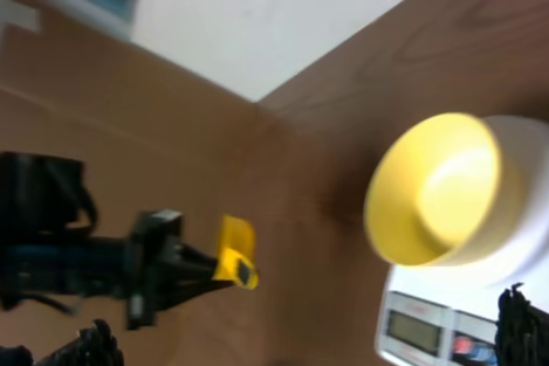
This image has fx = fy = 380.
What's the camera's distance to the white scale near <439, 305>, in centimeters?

It's 30.8 cm away.

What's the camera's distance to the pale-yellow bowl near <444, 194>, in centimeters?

It's 31.5 cm away.

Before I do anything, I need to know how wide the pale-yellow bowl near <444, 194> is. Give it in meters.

About 0.116 m.

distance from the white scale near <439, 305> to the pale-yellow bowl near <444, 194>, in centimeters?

Approximately 9.1 cm.

